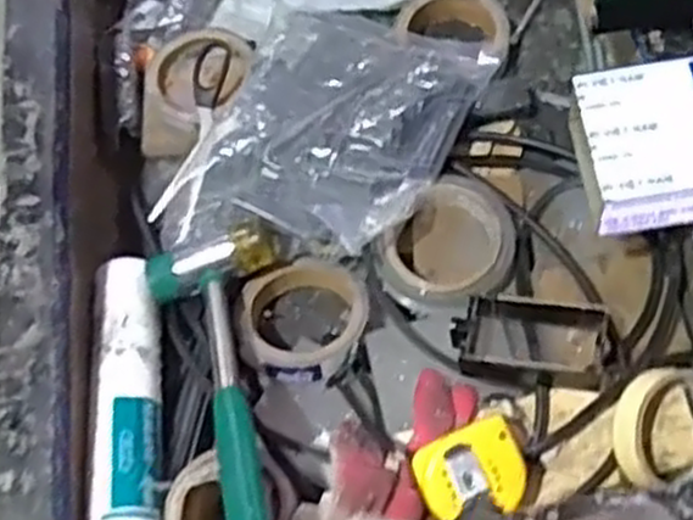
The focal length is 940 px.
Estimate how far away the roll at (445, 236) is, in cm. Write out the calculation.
Edge pixels: (374, 246), (517, 246)
True size ≈ 11.1 cm
Size in the image = 517 − 374 = 143 px
Distance from the camera = focal length × true size / size in the image = 940 × 11.1 / 143 = 73.0 cm
